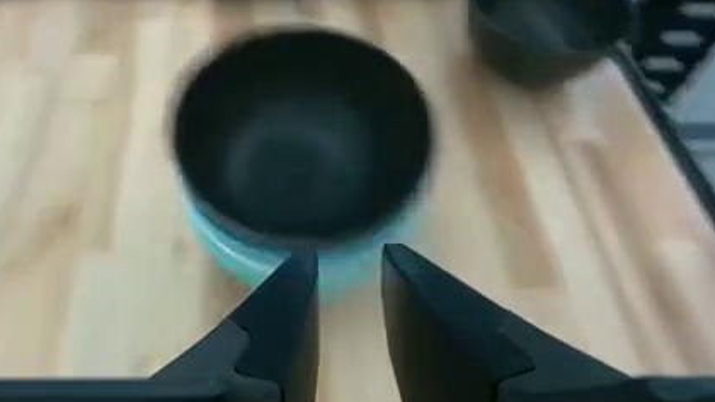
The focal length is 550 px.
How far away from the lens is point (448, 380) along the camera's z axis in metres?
0.074

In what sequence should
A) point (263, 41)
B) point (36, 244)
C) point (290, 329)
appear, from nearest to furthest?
point (290, 329) < point (263, 41) < point (36, 244)

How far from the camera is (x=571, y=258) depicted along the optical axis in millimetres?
438

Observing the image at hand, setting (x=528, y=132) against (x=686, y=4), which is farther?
(x=686, y=4)

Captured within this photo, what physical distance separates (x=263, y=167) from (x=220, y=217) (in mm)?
75

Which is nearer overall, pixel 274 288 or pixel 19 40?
pixel 274 288

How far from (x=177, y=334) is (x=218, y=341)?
1.043 ft

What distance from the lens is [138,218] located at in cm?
40.3

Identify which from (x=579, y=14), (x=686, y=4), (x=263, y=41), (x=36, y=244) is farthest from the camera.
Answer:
(x=686, y=4)

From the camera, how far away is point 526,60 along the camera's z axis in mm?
477

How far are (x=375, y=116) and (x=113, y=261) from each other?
0.212 meters

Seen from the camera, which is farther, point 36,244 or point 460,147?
point 460,147

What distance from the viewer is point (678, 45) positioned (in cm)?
73.9

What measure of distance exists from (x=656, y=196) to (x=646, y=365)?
0.506ft

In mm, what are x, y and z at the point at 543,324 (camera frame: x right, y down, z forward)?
(127, 85, 403)

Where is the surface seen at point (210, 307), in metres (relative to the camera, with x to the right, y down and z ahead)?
(-0.102, 0.073, 0.373)

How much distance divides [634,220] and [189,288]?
352 millimetres

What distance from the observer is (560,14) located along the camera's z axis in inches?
21.63

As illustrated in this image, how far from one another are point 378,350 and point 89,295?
200 mm

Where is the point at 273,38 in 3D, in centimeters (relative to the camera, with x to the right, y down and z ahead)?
(-5.3, -10.1, 33.6)

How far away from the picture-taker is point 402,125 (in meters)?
0.336

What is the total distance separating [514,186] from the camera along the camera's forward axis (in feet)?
1.544

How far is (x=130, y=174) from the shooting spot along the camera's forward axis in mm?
424
